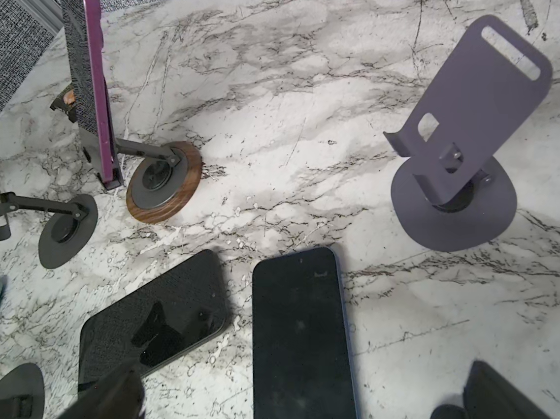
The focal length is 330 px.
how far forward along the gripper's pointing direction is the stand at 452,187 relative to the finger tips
It's 11.2 centimeters.
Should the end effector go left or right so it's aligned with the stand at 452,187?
Right!
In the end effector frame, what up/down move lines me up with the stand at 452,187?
Offset is 0.7 centimeters up.
